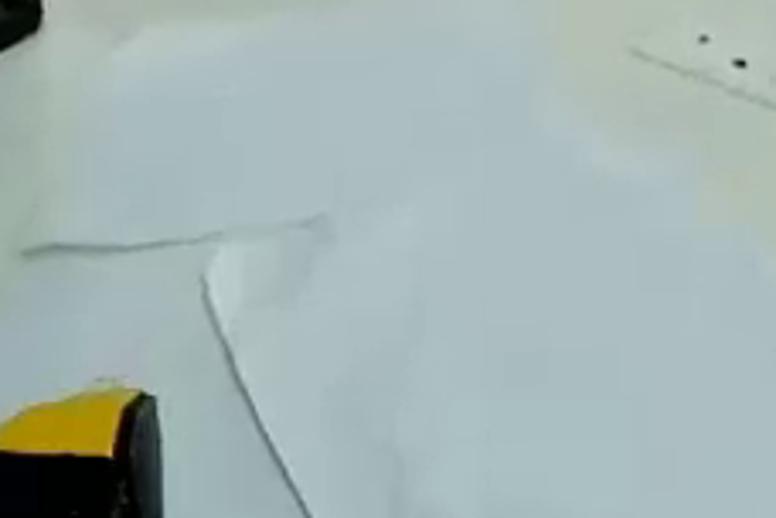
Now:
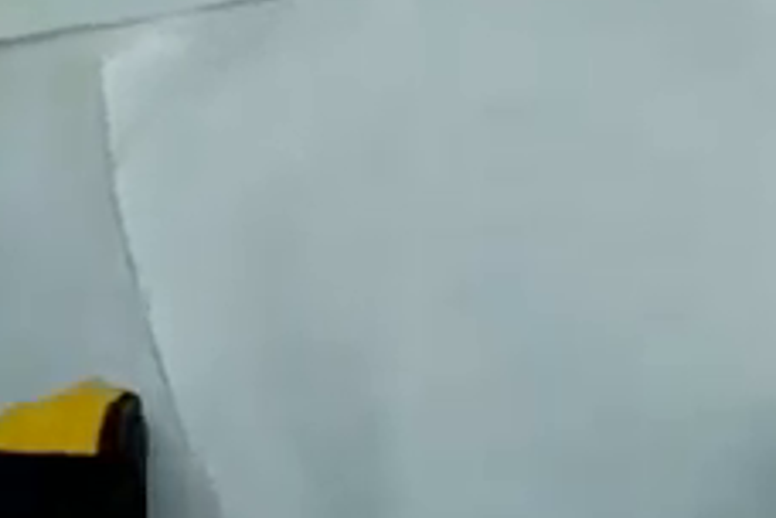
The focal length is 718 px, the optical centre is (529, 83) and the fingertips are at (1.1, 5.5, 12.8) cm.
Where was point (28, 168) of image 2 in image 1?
[161, 358]
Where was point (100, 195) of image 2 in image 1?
[229, 384]
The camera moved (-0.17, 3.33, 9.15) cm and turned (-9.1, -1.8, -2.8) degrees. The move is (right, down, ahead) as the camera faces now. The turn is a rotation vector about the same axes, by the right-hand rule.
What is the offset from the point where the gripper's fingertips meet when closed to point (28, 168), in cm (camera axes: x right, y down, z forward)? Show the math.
Match in image 1: (161, 358)
Lens distortion: too large to triangulate
Depth ≈ 15.5 cm
Right of the camera ≈ -13.2 cm
Down from the camera ≈ 2.3 cm
Offset = (right, down, depth) - fingertips = (-13.2, 2.3, 15.5) - (1.1, 5.5, 12.8) = (-14.3, -3.2, 2.7) cm
Is that point where the fingertips would close? no
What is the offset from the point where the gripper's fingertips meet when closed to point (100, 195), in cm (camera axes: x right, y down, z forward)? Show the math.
Match in image 1: (229, 384)
Lens distortion: large, but it mostly cancels out here
Without the rotation = (229, 384) rotated by (9.1, 1.8, 2.8) degrees = (258, 241)
Disparity in x = 258 - 100 = 158 px
Pixels from centre = 258 - 529 = -271 px
Depth = (focal length × move right - pixels from centre × move ahead) / disparity = (718 × (-0.17) - (-271) × 9.15) / 158 = (-122.06 - (-2479.65)) / 158 = 2357.59 / 158 = 14.9 cm
Right of the camera ≈ -10.3 cm
Down from the camera ≈ 2.7 cm
Offset = (right, down, depth) - fingertips = (-10.3, 2.7, 14.9) - (1.1, 5.5, 12.8) = (-11.4, -2.8, 2.1) cm
Is that point where the fingertips would close? no
